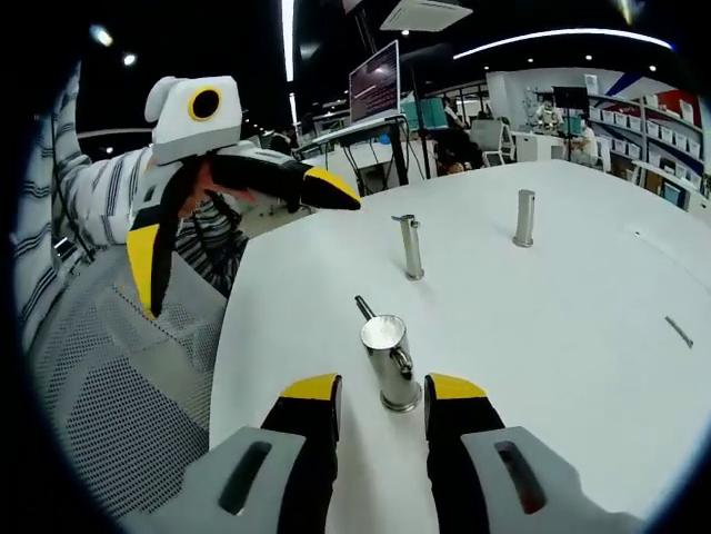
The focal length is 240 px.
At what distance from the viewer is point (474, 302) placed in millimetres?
183

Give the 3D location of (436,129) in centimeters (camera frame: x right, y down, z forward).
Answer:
(49.6, -109.3, 152.1)

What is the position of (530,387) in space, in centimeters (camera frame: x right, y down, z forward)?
(9.8, 7.1, 10.8)

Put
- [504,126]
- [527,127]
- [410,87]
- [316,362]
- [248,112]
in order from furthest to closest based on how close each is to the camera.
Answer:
[248,112] → [527,127] → [504,126] → [410,87] → [316,362]

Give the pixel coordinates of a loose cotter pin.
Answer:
(678, 329)

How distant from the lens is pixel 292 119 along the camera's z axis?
4.375 meters

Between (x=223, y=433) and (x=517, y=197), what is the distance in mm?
523

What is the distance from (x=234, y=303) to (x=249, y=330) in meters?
0.075

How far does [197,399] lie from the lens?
0.546ft

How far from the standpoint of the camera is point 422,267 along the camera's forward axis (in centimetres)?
24.2

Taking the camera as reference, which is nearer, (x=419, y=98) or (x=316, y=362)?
(x=316, y=362)

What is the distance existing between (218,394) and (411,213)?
0.364 metres

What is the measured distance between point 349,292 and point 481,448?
7.80 inches

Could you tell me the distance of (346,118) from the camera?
4732 mm

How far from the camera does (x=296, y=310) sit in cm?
22.6

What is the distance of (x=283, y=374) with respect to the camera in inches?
6.36

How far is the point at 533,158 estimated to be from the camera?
2311 mm

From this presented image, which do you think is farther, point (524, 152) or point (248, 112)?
point (248, 112)
